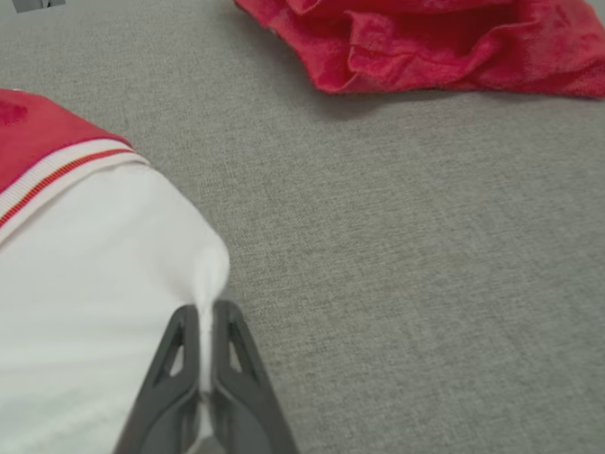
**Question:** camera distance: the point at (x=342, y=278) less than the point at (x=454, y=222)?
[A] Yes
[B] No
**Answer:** [A] Yes

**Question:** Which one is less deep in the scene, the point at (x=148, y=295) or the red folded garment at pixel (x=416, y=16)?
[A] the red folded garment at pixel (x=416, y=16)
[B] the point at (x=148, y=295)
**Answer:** [B] the point at (x=148, y=295)

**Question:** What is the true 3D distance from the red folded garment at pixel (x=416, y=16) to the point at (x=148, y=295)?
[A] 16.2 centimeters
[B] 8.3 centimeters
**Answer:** [A] 16.2 centimeters

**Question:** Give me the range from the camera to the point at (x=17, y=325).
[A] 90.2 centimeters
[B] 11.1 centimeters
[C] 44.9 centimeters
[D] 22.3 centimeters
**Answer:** [B] 11.1 centimeters

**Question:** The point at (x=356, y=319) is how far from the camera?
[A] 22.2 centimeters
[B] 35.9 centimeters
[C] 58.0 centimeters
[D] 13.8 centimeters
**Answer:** [D] 13.8 centimeters

